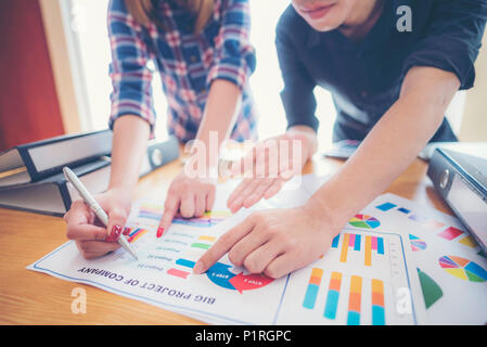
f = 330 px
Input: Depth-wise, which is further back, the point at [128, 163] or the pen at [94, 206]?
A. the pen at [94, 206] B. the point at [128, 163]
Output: B
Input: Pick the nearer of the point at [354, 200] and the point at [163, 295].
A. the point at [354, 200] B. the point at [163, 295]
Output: B
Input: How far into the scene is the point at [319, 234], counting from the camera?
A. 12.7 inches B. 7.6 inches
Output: A
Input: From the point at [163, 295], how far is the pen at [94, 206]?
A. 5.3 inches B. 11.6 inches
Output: A
